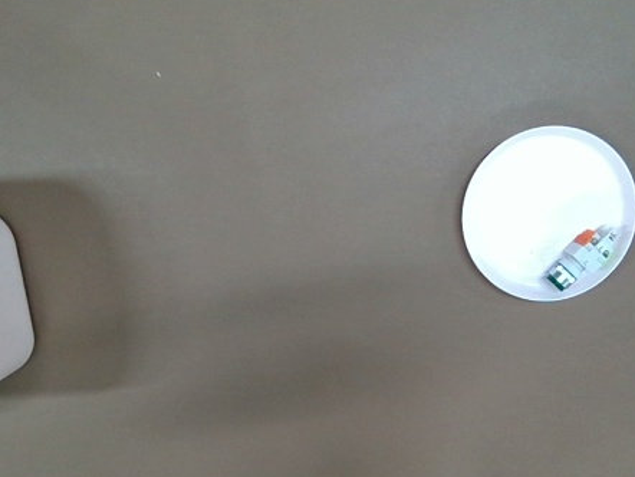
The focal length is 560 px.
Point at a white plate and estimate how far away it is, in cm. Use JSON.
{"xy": [555, 181], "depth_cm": 59.0}
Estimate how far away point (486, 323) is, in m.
0.630
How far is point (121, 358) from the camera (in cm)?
65.7
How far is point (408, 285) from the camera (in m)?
0.624
